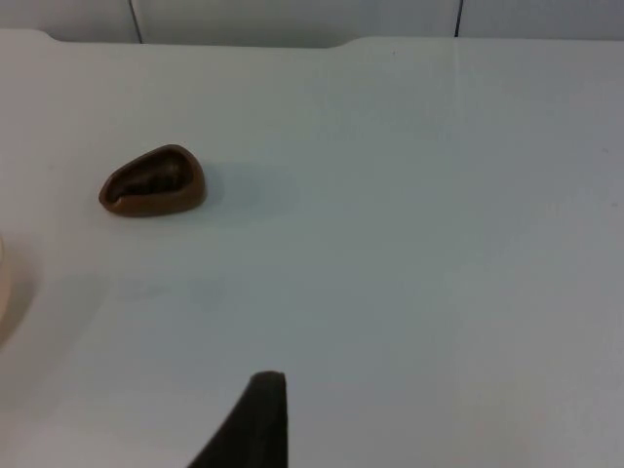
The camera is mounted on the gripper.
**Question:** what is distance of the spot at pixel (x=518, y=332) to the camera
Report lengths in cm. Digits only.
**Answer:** 44.8

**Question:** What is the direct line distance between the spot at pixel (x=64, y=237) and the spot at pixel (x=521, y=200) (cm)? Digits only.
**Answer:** 41.0

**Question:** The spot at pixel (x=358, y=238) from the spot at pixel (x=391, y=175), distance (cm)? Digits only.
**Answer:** 8.9

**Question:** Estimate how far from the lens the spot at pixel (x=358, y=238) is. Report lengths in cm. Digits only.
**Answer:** 51.7

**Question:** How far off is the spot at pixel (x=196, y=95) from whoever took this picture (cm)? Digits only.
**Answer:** 66.8

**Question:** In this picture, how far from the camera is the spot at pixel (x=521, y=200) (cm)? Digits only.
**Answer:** 54.1

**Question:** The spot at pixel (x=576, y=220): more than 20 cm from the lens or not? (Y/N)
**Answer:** Y

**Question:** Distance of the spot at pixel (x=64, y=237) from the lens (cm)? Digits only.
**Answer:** 53.1

